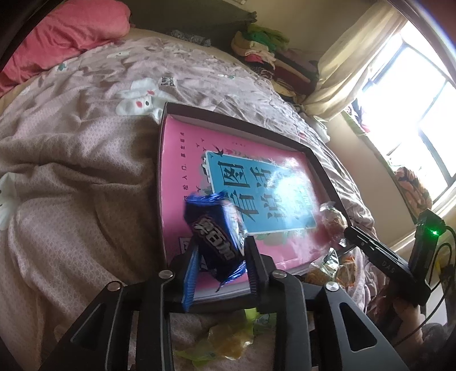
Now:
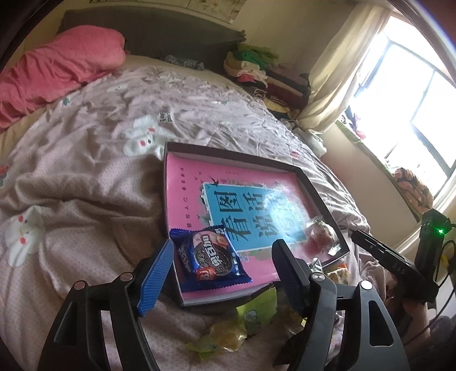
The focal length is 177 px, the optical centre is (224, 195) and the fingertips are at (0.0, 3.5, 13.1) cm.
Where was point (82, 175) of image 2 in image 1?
[63, 134]
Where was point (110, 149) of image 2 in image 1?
[101, 108]
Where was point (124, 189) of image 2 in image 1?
[109, 149]
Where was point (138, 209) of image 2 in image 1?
[125, 175]
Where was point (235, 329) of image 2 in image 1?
[241, 335]
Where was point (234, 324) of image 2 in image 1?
[240, 329]
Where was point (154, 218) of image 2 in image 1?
[143, 186]
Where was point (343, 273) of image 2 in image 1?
[352, 267]
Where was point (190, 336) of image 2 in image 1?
[182, 340]
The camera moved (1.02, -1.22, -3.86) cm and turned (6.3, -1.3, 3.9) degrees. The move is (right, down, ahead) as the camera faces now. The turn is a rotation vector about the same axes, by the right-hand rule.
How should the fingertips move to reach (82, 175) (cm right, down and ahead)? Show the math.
Match in image 1: (63, 134)
Lens distortion: too large to triangulate
Estimated depth ≈ 15.0 cm
Right of the camera ≈ -15.9 cm
Down from the camera ≈ -2.3 cm
Offset = (right, down, depth) − fingertips = (-15.9, -2.3, 15.0) − (0.0, 3.5, 13.1) = (-15.9, -5.8, 1.9) cm
Is that point where the fingertips would close? no
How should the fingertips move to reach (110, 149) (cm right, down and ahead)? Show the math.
Match in image 1: (101, 108)
Lens distortion: too large to triangulate
Estimated depth ≈ 21.8 cm
Right of the camera ≈ -17.0 cm
Down from the camera ≈ -7.0 cm
Offset = (right, down, depth) − fingertips = (-17.0, -7.0, 21.8) − (0.0, 3.5, 13.1) = (-17.0, -10.5, 8.7) cm
Is that point where the fingertips would close? no
